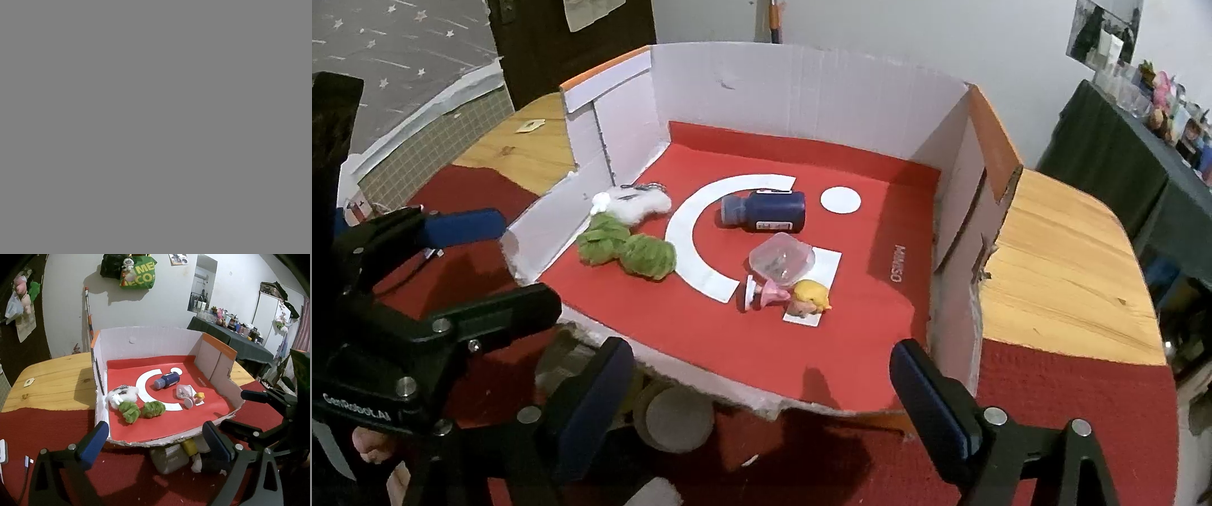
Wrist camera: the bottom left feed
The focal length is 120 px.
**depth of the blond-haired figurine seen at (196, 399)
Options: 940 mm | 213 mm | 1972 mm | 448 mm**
213 mm

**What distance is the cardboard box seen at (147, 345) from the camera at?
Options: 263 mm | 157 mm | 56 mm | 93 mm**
263 mm

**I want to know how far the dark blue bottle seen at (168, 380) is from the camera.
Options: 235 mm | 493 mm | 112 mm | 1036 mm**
235 mm

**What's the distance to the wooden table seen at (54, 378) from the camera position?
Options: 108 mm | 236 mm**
236 mm

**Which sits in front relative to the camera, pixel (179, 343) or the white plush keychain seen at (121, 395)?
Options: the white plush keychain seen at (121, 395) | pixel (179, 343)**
the white plush keychain seen at (121, 395)

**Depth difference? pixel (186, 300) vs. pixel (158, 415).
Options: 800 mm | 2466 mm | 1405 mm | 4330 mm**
800 mm

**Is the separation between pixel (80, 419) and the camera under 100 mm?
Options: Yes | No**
No

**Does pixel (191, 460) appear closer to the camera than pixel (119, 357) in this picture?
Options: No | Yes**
Yes

